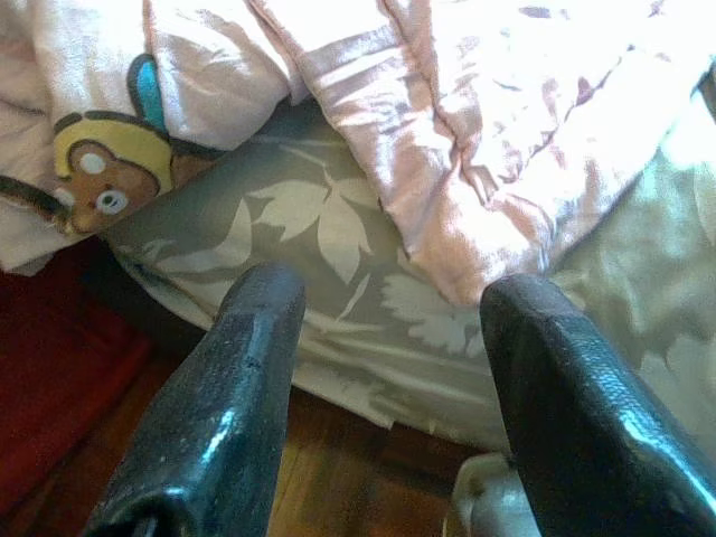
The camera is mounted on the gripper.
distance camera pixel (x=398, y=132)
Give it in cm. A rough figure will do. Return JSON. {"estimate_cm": 22}
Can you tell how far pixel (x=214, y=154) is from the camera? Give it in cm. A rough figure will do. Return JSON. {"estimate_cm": 24}
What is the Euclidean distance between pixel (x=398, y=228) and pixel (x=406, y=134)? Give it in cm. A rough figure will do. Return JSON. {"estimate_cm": 5}
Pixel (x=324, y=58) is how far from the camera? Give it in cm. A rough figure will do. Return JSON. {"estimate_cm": 21}
